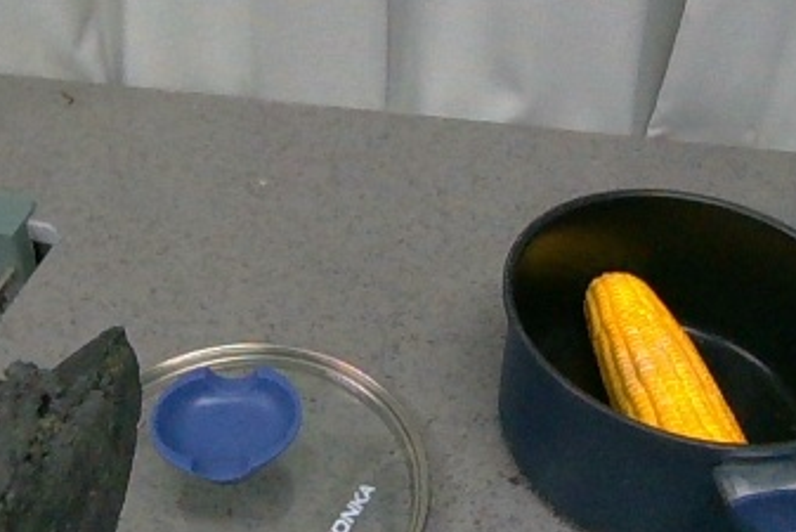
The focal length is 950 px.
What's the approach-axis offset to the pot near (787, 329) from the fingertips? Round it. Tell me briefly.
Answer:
The remaining forward travel before the fingers are even with the pot near (787, 329) is 30cm.
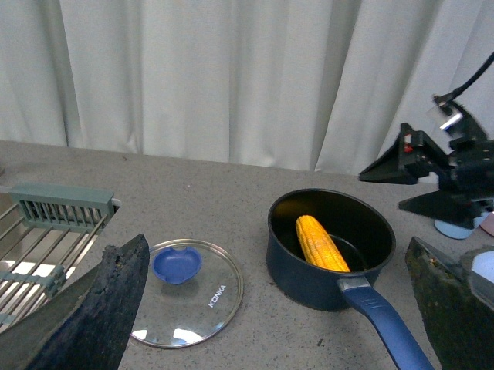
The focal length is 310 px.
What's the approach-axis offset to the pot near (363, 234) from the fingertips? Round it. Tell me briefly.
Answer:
The remaining forward travel before the fingers are even with the pot near (363, 234) is 30cm.
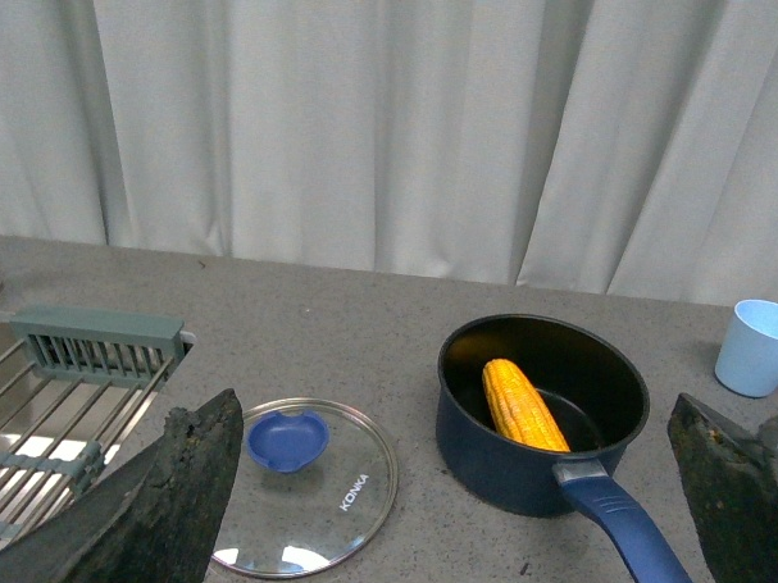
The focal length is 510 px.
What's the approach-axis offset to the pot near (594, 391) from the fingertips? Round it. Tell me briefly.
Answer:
The remaining forward travel before the fingers are even with the pot near (594, 391) is 30cm.
